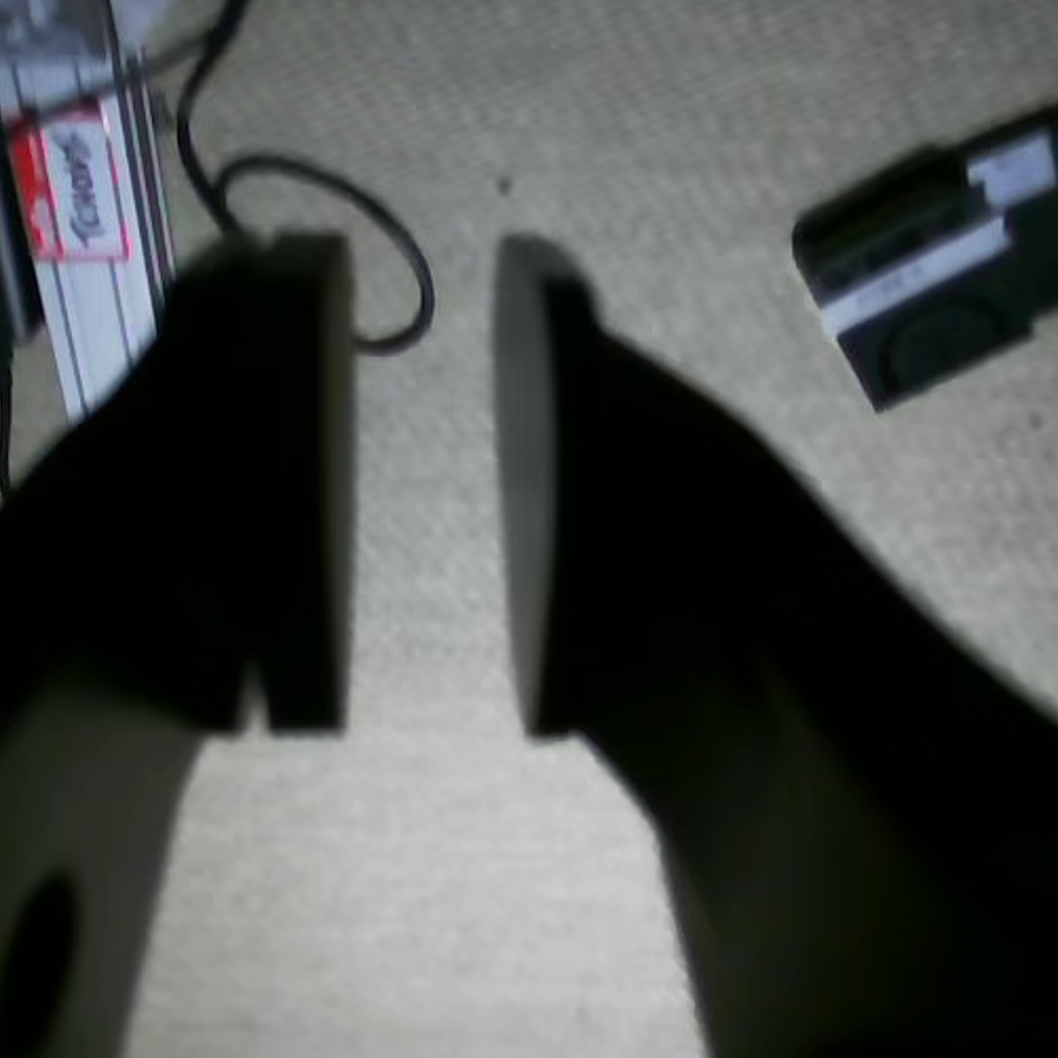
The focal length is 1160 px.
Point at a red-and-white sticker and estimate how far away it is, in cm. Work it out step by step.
Position in the image: (64, 150)
Opposite edges: (56, 121), (84, 260)
Apparent span = sqrt((84 - 56)**2 + (260 - 121)**2) = 142 px
Physical span ~ 6.8 cm
Depth = focal length * physical span / apparent span = 1160 * 6.8 / 142 = 55.5 cm
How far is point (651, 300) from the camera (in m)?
0.67
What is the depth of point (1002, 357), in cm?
68.2
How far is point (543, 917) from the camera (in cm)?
92.8
